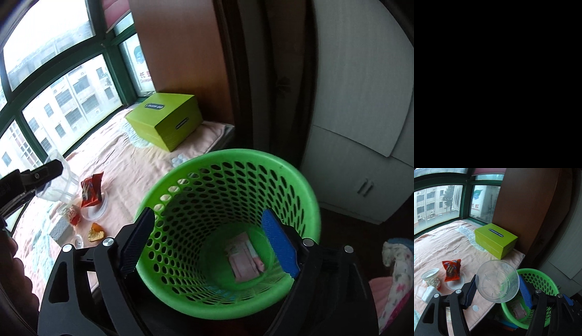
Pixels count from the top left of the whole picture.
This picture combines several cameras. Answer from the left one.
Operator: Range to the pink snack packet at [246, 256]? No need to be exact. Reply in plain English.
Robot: It's roughly 13 in from the lens.
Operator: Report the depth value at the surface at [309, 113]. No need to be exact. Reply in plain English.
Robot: It's roughly 21 in from the lens.
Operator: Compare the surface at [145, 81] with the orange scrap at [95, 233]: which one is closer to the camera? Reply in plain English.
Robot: The orange scrap at [95, 233] is in front.
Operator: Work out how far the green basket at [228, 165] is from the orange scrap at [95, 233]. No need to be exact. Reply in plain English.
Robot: roughly 12 in
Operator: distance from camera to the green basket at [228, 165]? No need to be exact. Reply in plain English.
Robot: That's 12 in.
